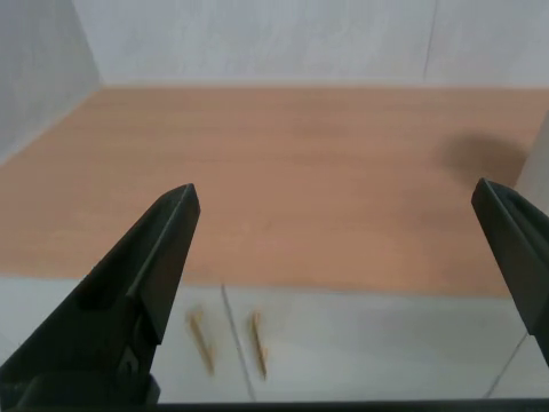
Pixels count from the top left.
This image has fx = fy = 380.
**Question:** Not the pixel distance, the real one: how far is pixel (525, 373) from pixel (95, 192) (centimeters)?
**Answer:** 74.4 centimetres

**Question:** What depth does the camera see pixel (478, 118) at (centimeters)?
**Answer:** 70.5 centimetres

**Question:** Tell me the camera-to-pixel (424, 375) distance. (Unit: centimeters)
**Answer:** 58.7 centimetres

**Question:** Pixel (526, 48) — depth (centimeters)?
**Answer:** 77.0 centimetres

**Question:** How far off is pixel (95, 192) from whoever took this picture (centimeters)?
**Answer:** 59.7 centimetres

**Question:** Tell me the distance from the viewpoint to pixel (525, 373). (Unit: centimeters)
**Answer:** 55.5 centimetres

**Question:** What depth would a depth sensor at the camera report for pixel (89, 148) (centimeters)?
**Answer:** 71.2 centimetres

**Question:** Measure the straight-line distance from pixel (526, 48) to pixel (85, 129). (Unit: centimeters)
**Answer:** 95.9 centimetres

